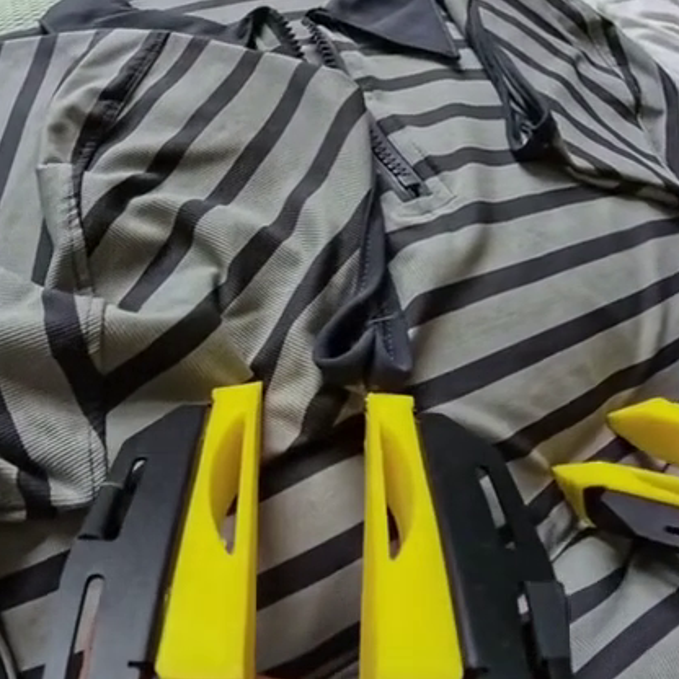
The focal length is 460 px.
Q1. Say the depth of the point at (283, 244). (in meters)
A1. 0.219

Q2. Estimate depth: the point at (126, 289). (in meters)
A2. 0.195

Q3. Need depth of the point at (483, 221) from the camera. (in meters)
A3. 0.247

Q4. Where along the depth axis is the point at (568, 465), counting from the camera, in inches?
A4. 8.4

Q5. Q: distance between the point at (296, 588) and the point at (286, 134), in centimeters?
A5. 23.2

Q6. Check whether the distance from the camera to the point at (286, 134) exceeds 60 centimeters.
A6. No.

